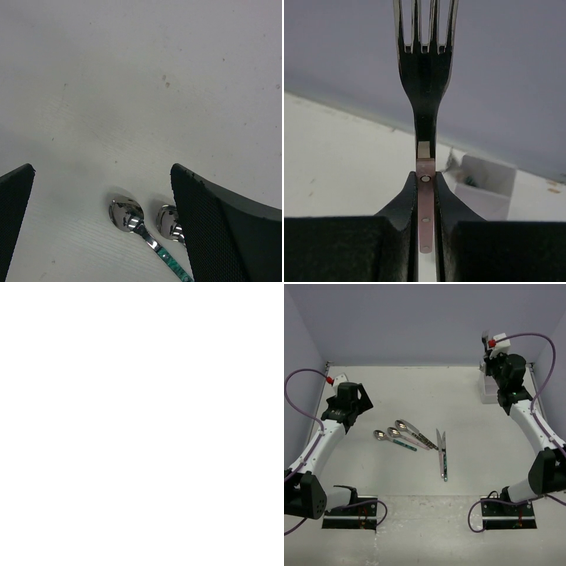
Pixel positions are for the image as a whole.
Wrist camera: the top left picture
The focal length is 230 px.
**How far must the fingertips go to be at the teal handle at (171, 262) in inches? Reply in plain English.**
The distance from the fingertips to the teal handle at (171, 262) is 9.1 inches.

